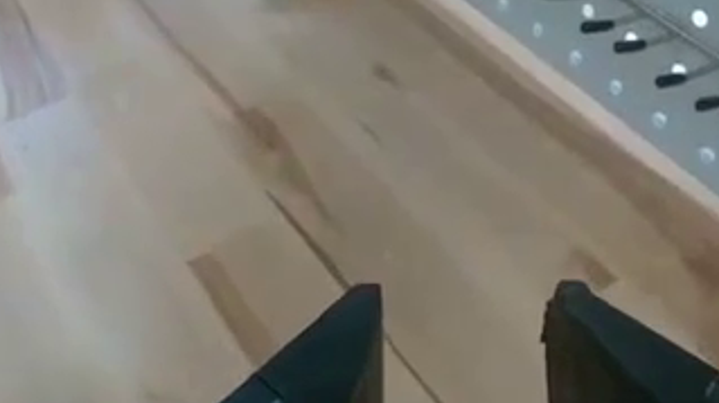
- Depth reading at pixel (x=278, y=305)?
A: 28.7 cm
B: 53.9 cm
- A
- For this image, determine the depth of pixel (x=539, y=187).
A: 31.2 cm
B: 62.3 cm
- A
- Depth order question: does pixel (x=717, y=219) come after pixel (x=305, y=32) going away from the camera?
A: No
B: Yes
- A
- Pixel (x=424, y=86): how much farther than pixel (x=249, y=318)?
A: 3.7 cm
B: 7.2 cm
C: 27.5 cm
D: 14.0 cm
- B
